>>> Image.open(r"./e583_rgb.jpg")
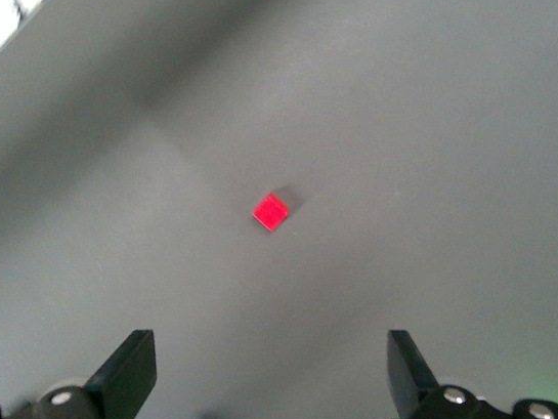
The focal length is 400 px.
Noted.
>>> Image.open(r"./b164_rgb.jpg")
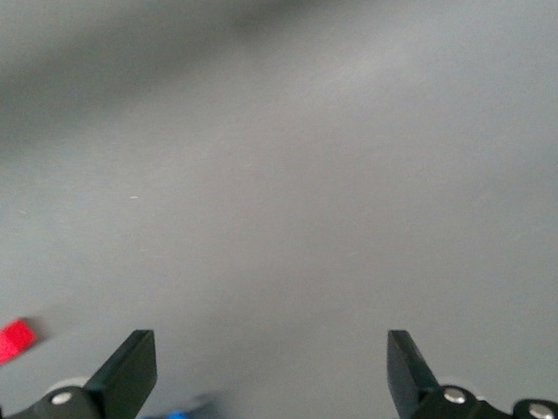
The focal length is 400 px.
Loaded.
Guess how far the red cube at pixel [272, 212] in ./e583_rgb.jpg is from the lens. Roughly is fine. The distance from the camera to the red cube at pixel [272, 212] in ./e583_rgb.jpg is 58 centimeters.
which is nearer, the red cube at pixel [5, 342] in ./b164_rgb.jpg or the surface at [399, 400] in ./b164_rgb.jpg Between the red cube at pixel [5, 342] in ./b164_rgb.jpg and the surface at [399, 400] in ./b164_rgb.jpg, the one more in the foreground is the surface at [399, 400] in ./b164_rgb.jpg.
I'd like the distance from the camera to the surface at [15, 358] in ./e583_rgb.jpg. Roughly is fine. In camera coordinates, the surface at [15, 358] in ./e583_rgb.jpg has a depth of 64 centimeters.
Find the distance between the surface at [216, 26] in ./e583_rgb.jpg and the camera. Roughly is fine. Looking through the camera, the surface at [216, 26] in ./e583_rgb.jpg is about 53 centimeters away.
